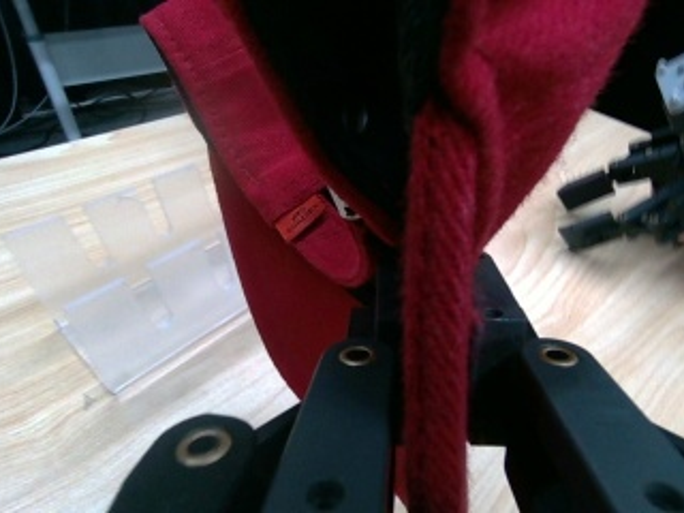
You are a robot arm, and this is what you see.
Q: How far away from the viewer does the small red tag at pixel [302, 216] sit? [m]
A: Depth: 0.117 m.
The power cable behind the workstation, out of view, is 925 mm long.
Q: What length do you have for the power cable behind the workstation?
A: The power cable is 925 mm long.
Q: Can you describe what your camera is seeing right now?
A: A black gripper is in front of a dark red fabric item that looks like a cap, above a light wooden table with a clear plastic holder on the left and another black gripper on the right.
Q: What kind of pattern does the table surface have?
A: Light wood grain.
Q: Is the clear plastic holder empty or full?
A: Empty.
